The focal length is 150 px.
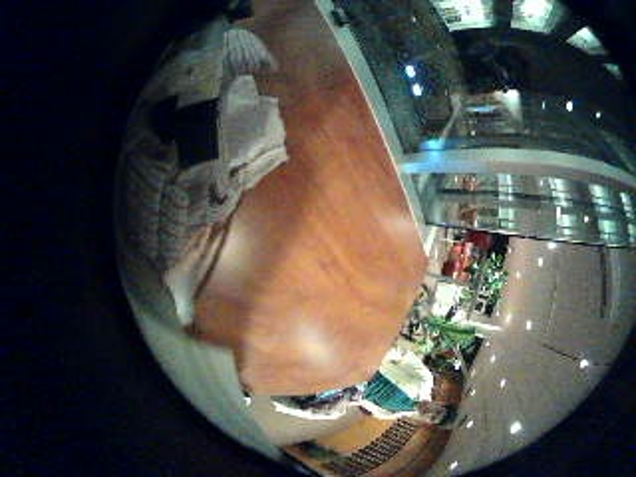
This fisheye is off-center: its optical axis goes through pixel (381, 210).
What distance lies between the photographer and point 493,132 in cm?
55.0

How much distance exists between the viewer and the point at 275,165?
6.02 inches

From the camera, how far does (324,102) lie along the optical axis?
198 mm

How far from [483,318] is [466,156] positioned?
562.3 cm

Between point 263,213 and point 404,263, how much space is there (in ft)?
1.396

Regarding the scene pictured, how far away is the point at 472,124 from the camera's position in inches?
22.99

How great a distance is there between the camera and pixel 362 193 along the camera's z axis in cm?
29.4

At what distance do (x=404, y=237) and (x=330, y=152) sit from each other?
330mm

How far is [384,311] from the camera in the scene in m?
0.405

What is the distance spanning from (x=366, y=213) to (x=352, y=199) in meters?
0.049

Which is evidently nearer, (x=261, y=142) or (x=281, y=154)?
(x=261, y=142)

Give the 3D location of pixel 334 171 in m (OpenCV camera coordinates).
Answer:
(-0.077, -0.063, 0.235)

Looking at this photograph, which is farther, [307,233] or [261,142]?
[307,233]

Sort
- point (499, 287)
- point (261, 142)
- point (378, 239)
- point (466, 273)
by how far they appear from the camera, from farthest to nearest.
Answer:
point (466, 273)
point (499, 287)
point (378, 239)
point (261, 142)

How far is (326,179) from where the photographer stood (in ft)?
0.739

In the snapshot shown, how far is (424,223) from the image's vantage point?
4.181 feet

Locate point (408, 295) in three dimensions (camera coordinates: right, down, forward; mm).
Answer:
(106, 336, 536)

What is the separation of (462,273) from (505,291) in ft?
5.924

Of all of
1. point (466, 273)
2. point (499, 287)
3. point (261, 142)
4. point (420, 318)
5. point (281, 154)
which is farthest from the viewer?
point (466, 273)

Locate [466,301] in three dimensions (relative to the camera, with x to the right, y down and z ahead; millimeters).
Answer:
(2346, 2527, 3388)

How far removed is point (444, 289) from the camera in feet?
12.215

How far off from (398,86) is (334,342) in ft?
3.267

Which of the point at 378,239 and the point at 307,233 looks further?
the point at 378,239
